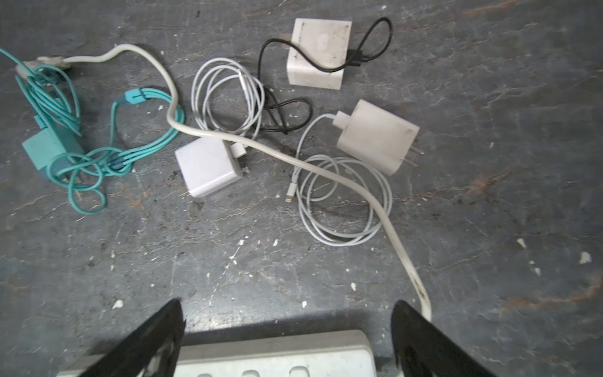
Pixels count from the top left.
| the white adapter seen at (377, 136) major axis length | 73 mm |
